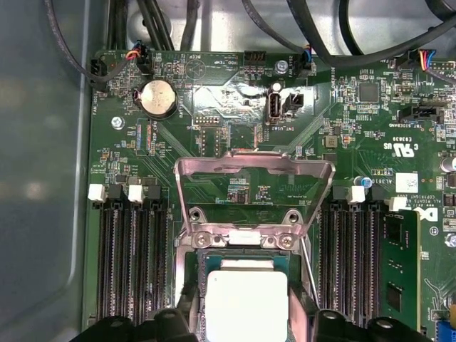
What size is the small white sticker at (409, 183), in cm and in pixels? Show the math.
True size ≈ 1.3 cm
Opposite edges: (395, 183), (417, 183)
Apparent size = 417 - 395 = 22 px
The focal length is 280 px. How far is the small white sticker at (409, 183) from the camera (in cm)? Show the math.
Distance from the camera = focal length · true size / apparent size = 280 · 1.3 / 22 = 16.5 cm
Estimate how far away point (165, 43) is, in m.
0.178
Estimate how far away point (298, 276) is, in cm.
15.9
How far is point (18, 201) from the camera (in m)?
0.113
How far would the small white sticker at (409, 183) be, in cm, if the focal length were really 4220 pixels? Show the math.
Distance from the camera = focal length · true size / apparent size = 4220 · 1.3 / 22 = 249.4 cm
